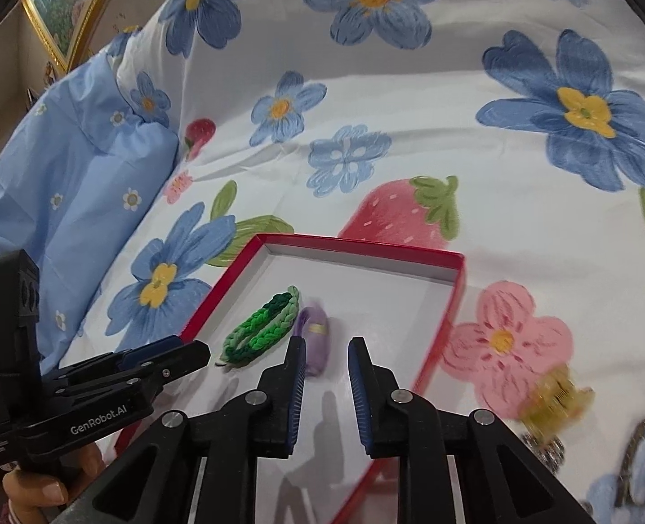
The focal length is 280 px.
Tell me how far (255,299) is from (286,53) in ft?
1.176

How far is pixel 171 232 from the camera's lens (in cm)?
41.9

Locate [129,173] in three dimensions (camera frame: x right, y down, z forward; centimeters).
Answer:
(-42.6, -20.1, 48.3)

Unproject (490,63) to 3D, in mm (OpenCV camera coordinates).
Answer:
(207, -249, 229)

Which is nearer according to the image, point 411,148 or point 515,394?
point 515,394

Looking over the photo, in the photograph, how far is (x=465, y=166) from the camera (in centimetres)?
21.1

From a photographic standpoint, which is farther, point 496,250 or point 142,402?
point 496,250

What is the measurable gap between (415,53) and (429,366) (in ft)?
1.162

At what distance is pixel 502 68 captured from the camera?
0.225m

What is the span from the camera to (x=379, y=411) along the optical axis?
7.3 centimetres

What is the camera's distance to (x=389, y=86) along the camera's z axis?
0.302 meters

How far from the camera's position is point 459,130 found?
0.237m

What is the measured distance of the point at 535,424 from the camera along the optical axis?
93 mm

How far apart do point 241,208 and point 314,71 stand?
23.3cm

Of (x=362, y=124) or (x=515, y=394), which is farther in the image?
(x=362, y=124)

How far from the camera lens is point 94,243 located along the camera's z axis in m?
0.443

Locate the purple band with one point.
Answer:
[316,342]

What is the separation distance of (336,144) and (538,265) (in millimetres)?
262
